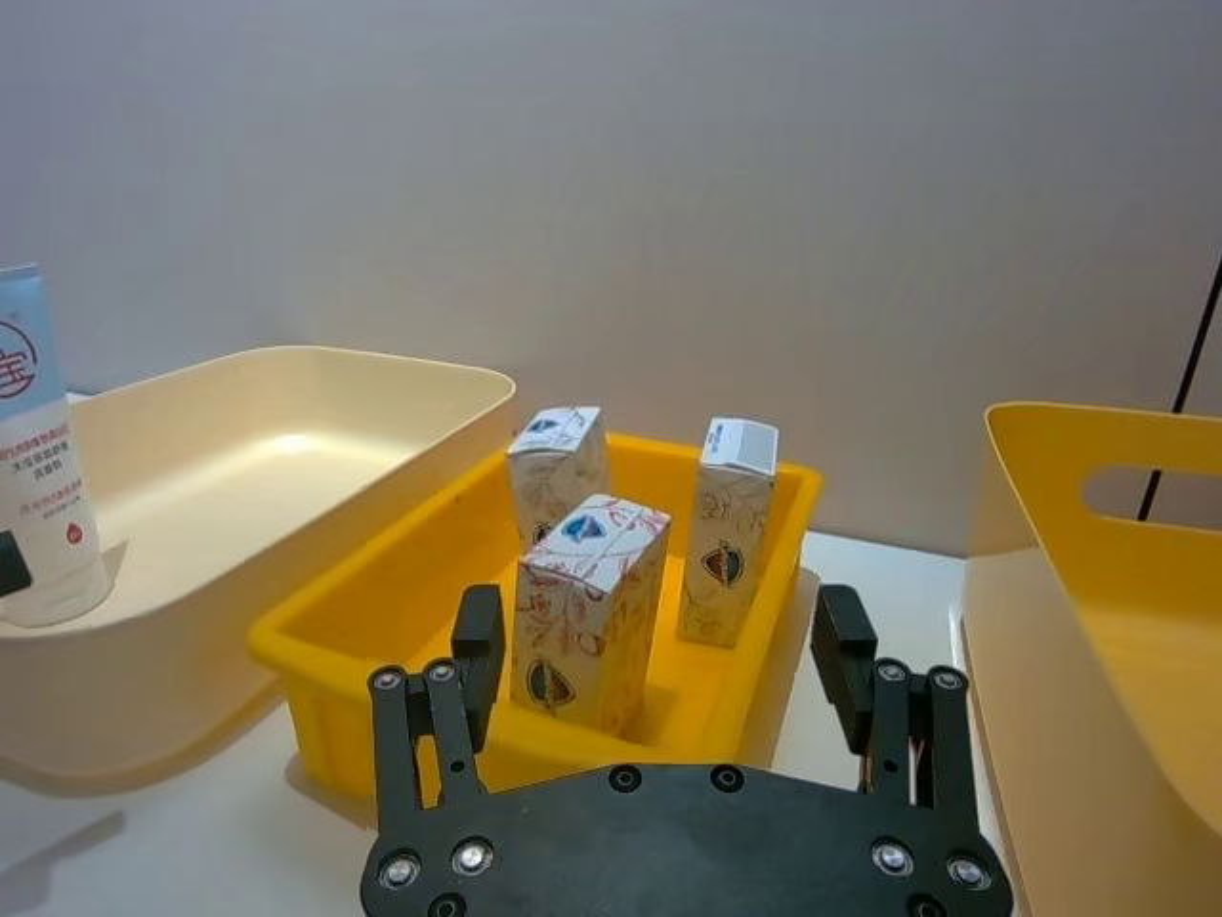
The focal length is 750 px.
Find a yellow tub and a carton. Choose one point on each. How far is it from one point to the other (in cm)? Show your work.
Yellow tub: pixel (384, 606), depth ≈ 33.6 cm
Carton: pixel (736, 482), depth ≈ 33.8 cm
Gap across the image ≈ 16.7 cm
Depth gap = 33.8 - 33.6 = 0.2 cm
Total distance = √(gap across the image² + depth gap²) = √(16.7² + 0.2²) = 16.7 cm
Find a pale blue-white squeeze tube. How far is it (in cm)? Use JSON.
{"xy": [52, 574], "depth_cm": 37.8}
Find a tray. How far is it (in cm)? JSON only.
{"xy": [243, 469], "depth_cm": 56.9}
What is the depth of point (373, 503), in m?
0.371
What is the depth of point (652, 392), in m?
0.509
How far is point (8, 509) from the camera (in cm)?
35.7
